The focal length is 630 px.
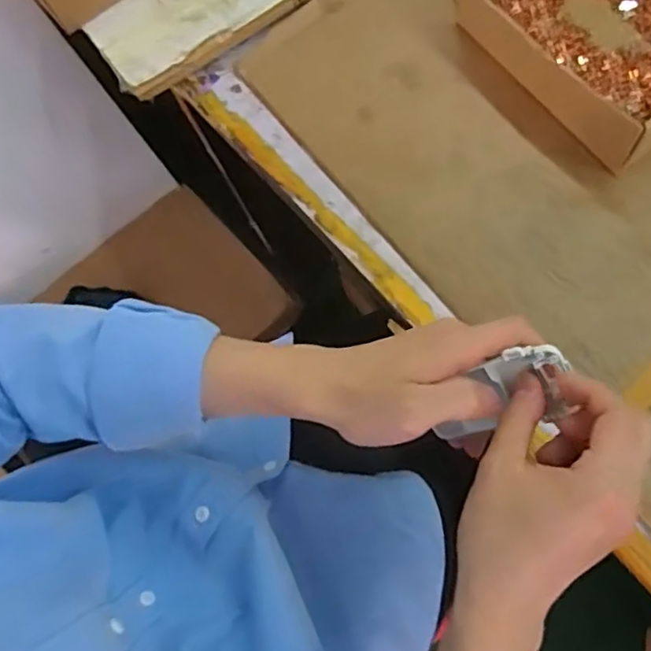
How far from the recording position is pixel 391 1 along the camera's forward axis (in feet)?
1.834

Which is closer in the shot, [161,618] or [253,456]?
[161,618]

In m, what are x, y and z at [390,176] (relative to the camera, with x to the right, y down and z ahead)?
(0.055, -0.123, 0.505)

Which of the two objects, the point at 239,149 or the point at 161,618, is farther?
the point at 239,149

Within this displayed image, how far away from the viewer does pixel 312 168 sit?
546mm

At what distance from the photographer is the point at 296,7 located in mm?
563

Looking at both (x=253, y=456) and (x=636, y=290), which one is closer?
(x=636, y=290)

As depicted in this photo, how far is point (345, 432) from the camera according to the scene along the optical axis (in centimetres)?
36.0

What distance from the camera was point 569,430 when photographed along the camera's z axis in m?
0.325

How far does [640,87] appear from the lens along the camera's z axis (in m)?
0.462

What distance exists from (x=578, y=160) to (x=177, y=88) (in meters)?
0.364

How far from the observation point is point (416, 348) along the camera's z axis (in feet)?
1.132

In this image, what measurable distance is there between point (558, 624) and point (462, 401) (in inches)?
32.68

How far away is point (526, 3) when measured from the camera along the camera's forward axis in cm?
50.5

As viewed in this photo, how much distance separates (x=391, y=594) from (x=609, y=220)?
33.6 cm

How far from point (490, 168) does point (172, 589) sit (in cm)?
38.8

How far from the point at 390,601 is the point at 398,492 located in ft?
0.265

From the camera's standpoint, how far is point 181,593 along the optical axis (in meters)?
0.458

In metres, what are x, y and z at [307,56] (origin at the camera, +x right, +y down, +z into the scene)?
(-0.015, -0.246, 0.559)

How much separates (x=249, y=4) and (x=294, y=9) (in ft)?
0.132

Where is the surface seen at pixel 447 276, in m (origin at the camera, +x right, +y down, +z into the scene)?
(0.100, -0.040, 0.497)
